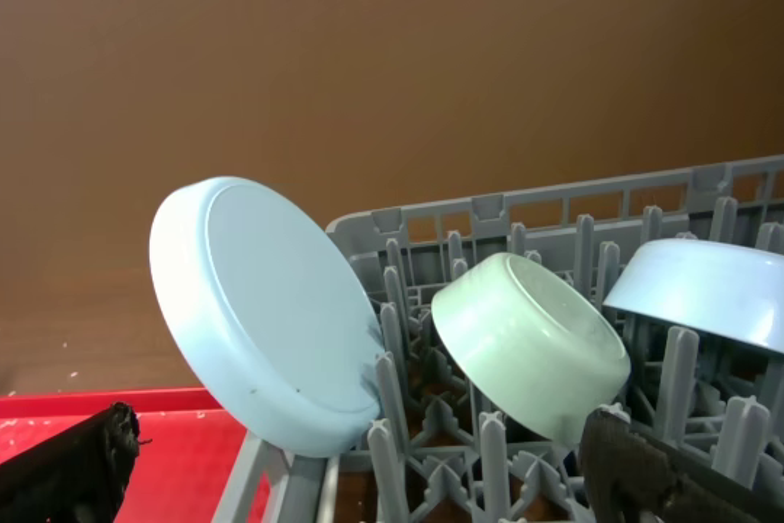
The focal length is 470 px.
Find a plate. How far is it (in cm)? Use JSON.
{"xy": [262, 311], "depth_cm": 23.3}
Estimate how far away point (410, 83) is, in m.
0.540
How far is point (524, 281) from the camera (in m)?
0.261
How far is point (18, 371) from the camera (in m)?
0.512
